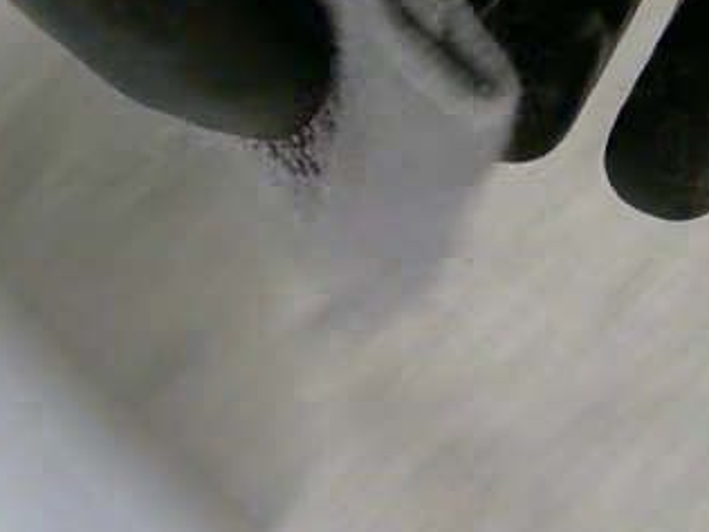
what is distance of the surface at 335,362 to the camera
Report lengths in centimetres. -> 59.2 cm
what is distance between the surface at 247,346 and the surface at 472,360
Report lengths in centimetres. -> 15.2 cm
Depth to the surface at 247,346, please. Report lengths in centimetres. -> 60.6 cm
